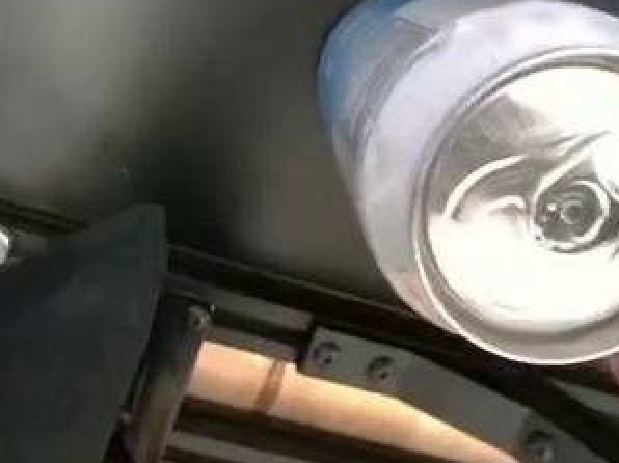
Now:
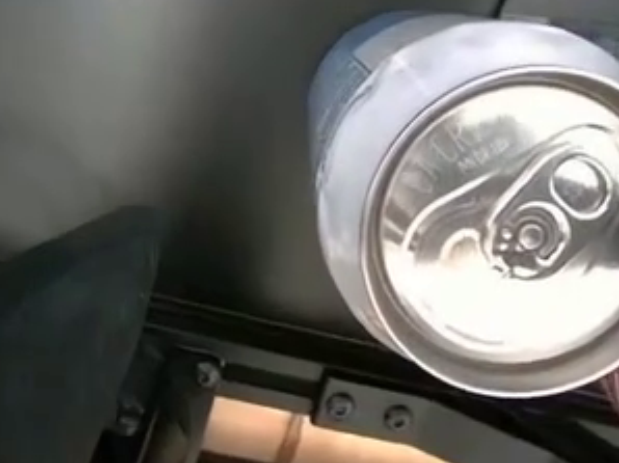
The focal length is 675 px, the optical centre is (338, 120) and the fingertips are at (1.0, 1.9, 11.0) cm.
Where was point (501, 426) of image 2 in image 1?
[481, 381]
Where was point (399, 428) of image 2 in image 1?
[383, 380]
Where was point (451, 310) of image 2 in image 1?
[484, 277]
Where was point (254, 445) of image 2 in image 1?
[235, 390]
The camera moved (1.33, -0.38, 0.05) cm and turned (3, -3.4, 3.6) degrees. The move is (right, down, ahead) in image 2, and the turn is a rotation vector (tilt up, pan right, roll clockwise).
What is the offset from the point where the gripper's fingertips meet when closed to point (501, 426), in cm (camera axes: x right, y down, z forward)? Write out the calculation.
Match in image 1: (481, 381)
Lens distortion: small
Corrected for the turn = (481, 381) rotated by (-3, 3.4, -3.6) degrees = (545, 416)
Parallax in x = 545 - 501 = 44 px
Pixels from centre = 545 - 338 = 207 px
Depth = (focal length · move right - pixels from centre · move ahead) / parallax = (675 · 1.33 - 207 · 0.05) / 44 = (897.75 - 10.35) / 44 = 887.4 / 44 = 20.2 cm
Right of the camera = (x - centre x) · depth / focal length = (501 - 338) · 20.2 / 675 = 4.9 cm
Down from the camera = (y - centre y) · depth / focal length = (426 - 120) · 20.2 / 675 = 9.2 cm
Offset = (right, down, depth) - fingertips = (4.9, 9.2, 20.2) - (1.0, 1.9, 11.0) = (3.9, 7.3, 9.2) cm
Is that point where the fingertips would close? no
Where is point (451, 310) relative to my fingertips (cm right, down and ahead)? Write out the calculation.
Match in image 1: (484, 277)
Lens distortion: small
Corrected for the turn = (484, 277) rotated by (-3, 3.4, -3.6) degrees = (540, 306)
Parallax in x = 540 - 451 = 89 px
Pixels from centre = 540 - 338 = 202 px
Depth = (focal length · move right - pixels from centre · move ahead) / parallax = (675 · 1.33 - 202 · 0.05) / 89 = (897.75 - 10.1) / 89 = 887.65 / 89 = 10.0 cm
Right of the camera = (x - centre x) · depth / focal length = (451 - 338) · 10.0 / 675 = 1.7 cm
Down from the camera = (y - centre y) · depth / focal length = (310 - 120) · 10.0 / 675 = 2.8 cm
Offset = (right, down, depth) - fingertips = (1.7, 2.8, 10.0) - (1.0, 1.9, 11.0) = (0.7, 0.9, -1.0) cm
Is that point where the fingertips would close? yes
